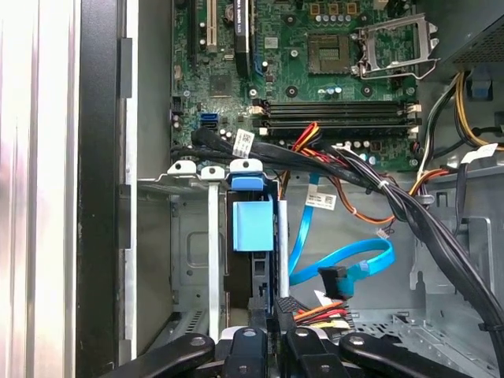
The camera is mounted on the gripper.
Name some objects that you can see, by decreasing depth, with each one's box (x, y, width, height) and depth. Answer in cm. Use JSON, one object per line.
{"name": "green motherboard", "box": [172, 0, 245, 171], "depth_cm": 31.4}
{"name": "metal CPU socket bracket", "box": [352, 13, 87, 67], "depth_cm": 30.8}
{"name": "black RAM slot", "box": [269, 101, 135, 7], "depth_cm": 30.4}
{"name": "black RAM slot", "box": [266, 106, 138, 7], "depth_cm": 30.1}
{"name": "black cable bundle", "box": [454, 163, 15, 73], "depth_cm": 23.3}
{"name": "black cable bundle", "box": [193, 128, 311, 249], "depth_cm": 19.9}

